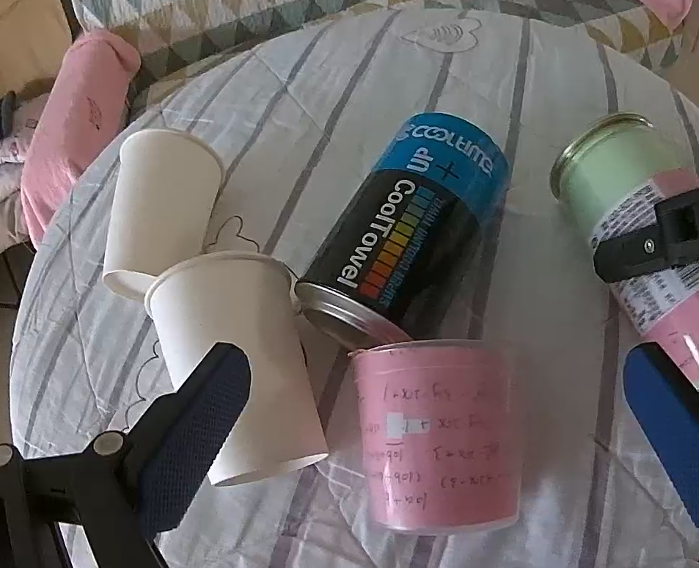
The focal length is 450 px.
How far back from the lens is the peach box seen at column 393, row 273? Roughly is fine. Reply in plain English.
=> I can't answer that: there isn't a peach box in the photo.
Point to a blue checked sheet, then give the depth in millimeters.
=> I can't answer that: there isn't a blue checked sheet in the photo.
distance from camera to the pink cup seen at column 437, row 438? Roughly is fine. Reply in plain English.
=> It's about 143mm away.
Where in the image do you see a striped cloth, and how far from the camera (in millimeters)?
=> column 444, row 71, 314mm
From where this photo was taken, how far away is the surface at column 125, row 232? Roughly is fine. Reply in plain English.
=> Estimated at 228mm.
